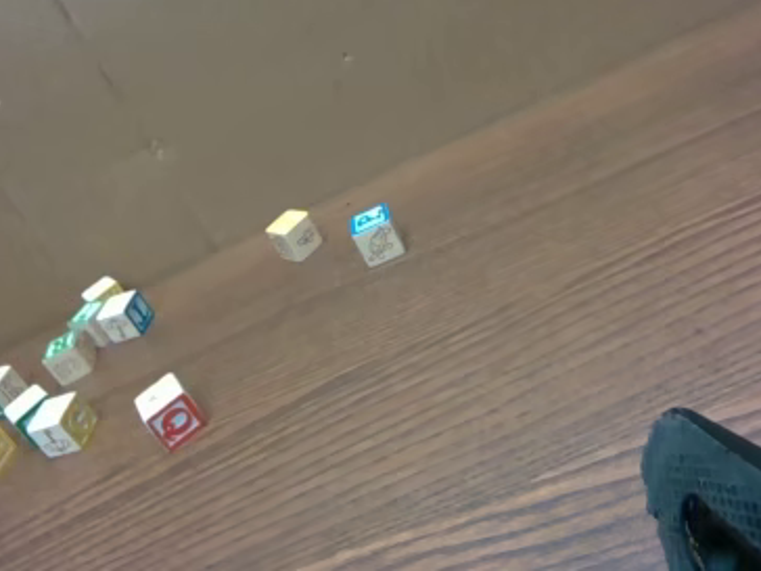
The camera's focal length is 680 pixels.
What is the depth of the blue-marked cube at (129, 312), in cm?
55.6
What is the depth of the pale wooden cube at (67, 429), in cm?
47.9
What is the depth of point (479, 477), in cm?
30.4
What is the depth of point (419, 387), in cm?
37.2
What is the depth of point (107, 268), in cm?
67.5
